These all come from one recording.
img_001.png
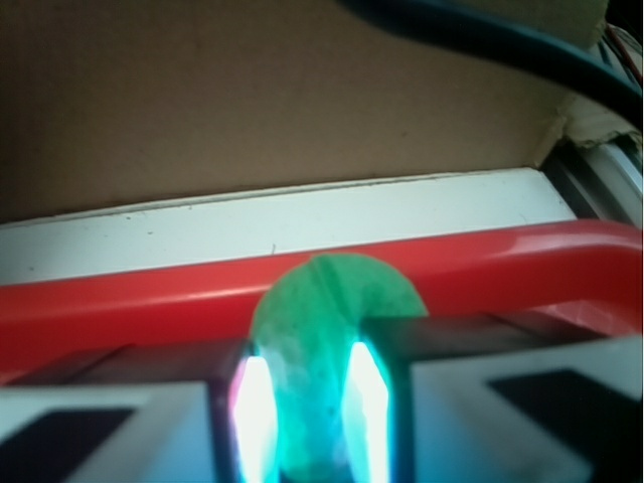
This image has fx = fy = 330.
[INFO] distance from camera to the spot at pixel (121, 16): 3.0 in.
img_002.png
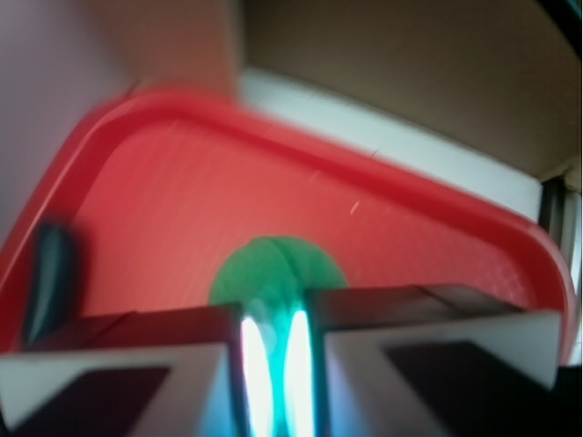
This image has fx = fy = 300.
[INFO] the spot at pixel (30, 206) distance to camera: 6.5 in.
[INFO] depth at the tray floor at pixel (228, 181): 7.2 in.
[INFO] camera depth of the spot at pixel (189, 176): 7.1 in.
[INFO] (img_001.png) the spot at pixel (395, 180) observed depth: 5.3 in.
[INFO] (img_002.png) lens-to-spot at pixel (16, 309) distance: 6.0 in.
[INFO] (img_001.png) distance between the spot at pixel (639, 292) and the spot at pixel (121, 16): 6.4 in.
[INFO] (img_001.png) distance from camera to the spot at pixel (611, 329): 3.7 in.
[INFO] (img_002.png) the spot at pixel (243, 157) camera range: 7.3 in.
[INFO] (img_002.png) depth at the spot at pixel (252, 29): 6.8 in.
